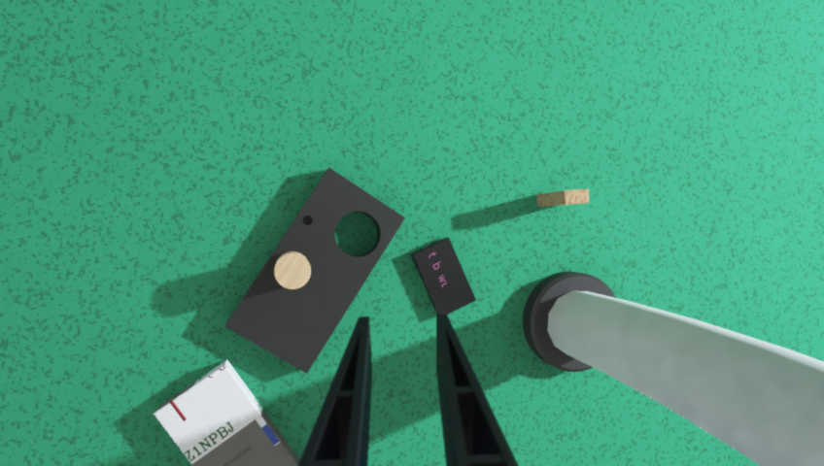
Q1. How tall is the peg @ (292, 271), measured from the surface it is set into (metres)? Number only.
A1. 0.03

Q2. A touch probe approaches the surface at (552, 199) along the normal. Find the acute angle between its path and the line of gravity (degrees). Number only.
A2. 90

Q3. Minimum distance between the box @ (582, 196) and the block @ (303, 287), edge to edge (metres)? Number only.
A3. 0.13

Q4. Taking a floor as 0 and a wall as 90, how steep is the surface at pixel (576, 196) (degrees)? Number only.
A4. 0

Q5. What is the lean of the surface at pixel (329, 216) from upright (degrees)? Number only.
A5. 90

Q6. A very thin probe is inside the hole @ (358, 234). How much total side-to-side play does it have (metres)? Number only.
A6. 0.04

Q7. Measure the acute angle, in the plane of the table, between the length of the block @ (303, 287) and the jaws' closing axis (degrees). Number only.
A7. 56

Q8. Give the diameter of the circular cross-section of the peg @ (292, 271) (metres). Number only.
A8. 0.03

